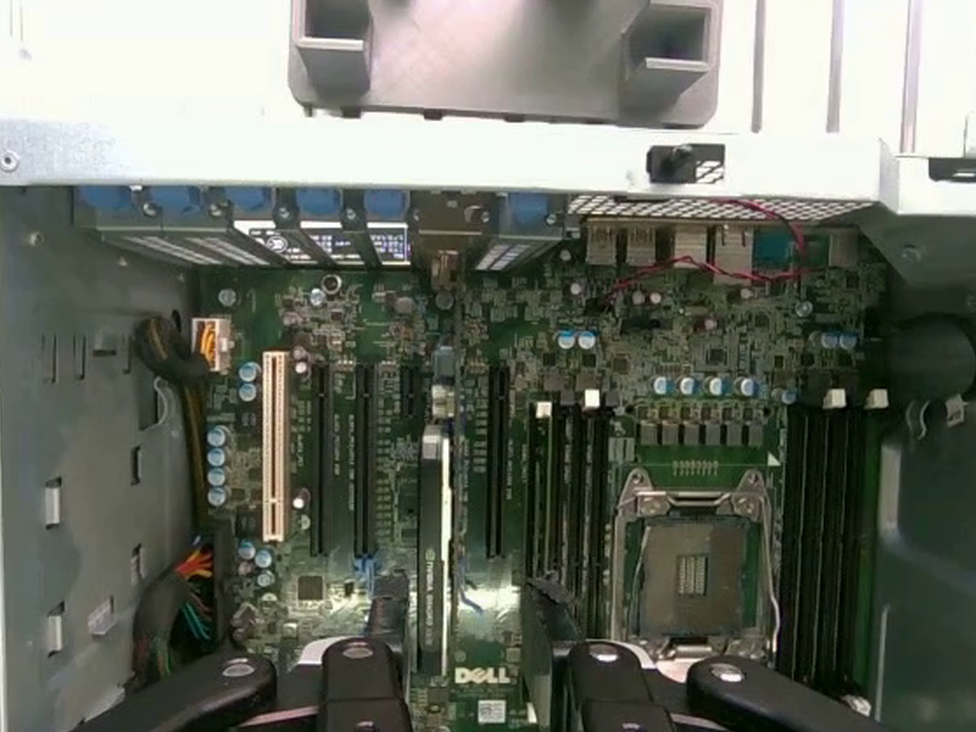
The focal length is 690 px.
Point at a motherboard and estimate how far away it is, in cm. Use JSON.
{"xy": [565, 422], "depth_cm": 32.1}
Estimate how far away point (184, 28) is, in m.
0.322
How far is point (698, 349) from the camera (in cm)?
32.4
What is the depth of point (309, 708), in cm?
9.7
